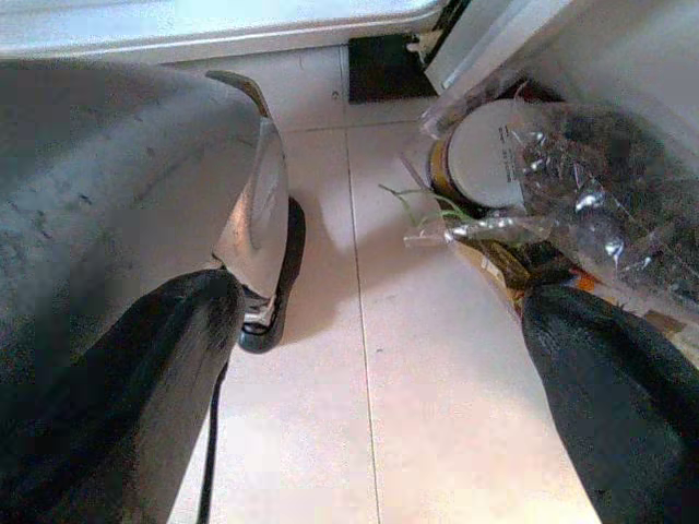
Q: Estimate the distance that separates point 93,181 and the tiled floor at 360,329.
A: About 49.4 cm
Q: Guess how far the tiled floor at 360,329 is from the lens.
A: About 56.6 cm
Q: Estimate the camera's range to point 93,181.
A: About 8.8 cm
